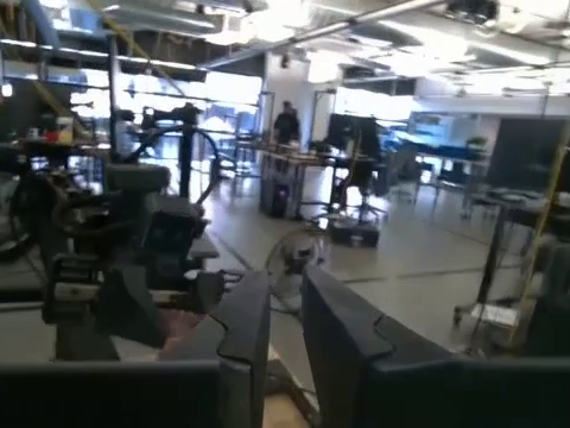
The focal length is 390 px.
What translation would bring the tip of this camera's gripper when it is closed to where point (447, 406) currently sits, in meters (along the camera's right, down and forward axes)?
(0.017, 0.003, -0.064)

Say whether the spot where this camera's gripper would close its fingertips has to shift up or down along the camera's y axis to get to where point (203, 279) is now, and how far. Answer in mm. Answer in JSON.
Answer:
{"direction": "down", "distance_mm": 41}

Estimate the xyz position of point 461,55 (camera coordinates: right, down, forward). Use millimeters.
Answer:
(2368, -2142, 5409)

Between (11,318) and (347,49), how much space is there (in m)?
5.027

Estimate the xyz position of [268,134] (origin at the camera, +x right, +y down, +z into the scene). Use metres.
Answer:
(-0.235, -1.104, 5.413)

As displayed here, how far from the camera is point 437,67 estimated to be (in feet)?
17.990

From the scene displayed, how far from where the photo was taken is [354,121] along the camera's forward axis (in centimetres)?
467.3

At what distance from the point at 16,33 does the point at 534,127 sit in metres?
5.625

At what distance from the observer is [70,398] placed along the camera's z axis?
34mm

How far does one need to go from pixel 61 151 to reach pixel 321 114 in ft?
11.262

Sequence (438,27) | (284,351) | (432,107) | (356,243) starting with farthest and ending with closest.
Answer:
(432,107)
(438,27)
(356,243)
(284,351)

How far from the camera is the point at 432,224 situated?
5.692m

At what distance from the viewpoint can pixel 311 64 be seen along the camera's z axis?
213.46 inches

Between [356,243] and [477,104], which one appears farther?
[477,104]

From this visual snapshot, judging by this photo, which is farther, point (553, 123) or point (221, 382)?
point (553, 123)

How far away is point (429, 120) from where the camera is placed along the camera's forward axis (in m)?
5.557

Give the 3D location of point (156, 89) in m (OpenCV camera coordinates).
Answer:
(-1.544, -1.485, 4.497)

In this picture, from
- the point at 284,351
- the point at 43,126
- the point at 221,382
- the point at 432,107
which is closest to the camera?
the point at 221,382

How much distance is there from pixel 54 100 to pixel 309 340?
4.036 meters

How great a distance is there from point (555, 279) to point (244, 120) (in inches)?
159.35

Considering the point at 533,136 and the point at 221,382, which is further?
the point at 533,136

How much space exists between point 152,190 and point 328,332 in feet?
1.105

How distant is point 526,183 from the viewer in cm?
247.5

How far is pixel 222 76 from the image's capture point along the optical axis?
5262mm

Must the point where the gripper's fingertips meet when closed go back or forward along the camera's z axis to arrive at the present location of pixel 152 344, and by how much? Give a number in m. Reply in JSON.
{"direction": "forward", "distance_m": 0.164}

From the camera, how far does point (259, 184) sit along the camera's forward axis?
5.614 meters

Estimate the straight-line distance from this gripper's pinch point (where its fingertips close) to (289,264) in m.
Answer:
2.788
